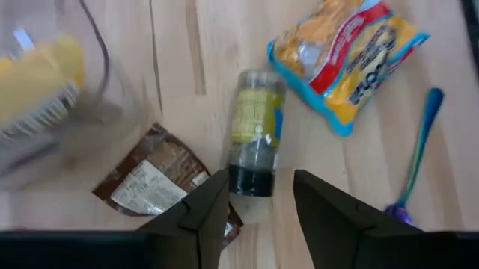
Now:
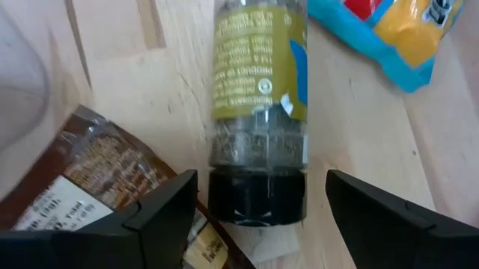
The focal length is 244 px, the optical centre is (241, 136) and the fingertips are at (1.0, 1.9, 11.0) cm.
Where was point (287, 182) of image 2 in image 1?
[263, 176]
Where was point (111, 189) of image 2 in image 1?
[172, 170]
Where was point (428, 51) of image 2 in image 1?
[350, 117]
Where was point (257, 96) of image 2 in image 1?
[255, 133]
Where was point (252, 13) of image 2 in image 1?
[257, 92]
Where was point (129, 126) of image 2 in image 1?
[181, 137]
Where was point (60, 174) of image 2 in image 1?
[145, 158]
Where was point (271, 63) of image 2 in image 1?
[263, 118]
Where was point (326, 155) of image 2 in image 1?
[290, 166]
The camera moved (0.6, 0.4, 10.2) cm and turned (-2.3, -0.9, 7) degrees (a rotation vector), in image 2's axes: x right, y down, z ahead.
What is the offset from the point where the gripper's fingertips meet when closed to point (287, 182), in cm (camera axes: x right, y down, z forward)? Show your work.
In image 1: (263, 176)
Lens distortion: small
Without the rotation = (263, 176) rotated by (2.3, 0.9, -7) degrees = (271, 163)
Disparity in y = 163 - 182 = -19 px
Pixels from centre = 163 - 136 = 27 px
Depth = (focal length × move down - pixels from centre × move ahead) / disparity = (244 × 0.4 - 27 × 10.2) / (-19) = (97.6 - 275.4) / (-19) = -177.8 / (-19) = 9.4 cm
Right of the camera = (x - centre x) × depth / focal length = (287 - 241) × 9.4 / 244 = 1.8 cm
Down from the camera = (y - centre y) × depth / focal length = (182 - 136) × 9.4 / 244 = 1.8 cm
From the fingertips = (right, down, depth) - fingertips = (1.8, 1.8, 9.4) - (1.0, 1.9, 11.0) = (0.8, -0.1, -1.6) cm
Between the fingers? yes
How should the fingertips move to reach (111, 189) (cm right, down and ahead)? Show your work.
In image 1: (172, 170)
Lens distortion: small
Without the rotation = (172, 170) rotated by (2.3, 0.9, -7) degrees = (180, 168)
Disparity in x = 180 - 111 = 69 px
Pixels from centre = 180 - 241 = -61 px
Depth = (focal length × move right - pixels from centre × move ahead) / disparity = (244 × 0.6 - (-61) × 10.2) / 69 = (146.4 - (-622.2)) / 69 = 768.6 / 69 = 11.1 cm
Right of the camera = (x - centre x) × depth / focal length = (111 - 241) × 11.1 / 244 = -5.9 cm
Down from the camera = (y - centre y) × depth / focal length = (189 - 136) × 11.1 / 244 = 2.4 cm
From the fingertips = (right, down, depth) - fingertips = (-5.9, 2.4, 11.1) - (1.0, 1.9, 11.0) = (-6.9, 0.5, 0.1) cm
Between the fingers? no
